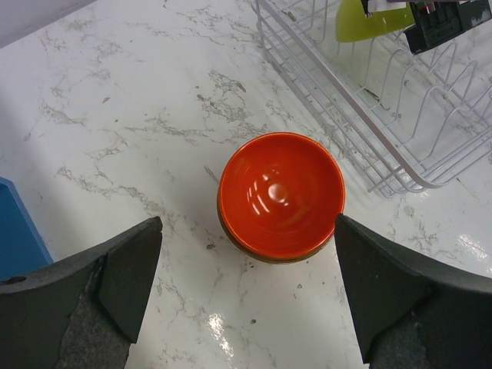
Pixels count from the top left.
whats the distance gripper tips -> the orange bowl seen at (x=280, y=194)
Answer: 145 millimeters
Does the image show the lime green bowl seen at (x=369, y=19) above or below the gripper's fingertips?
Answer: above
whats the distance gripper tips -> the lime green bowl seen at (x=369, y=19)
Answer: 303 millimeters
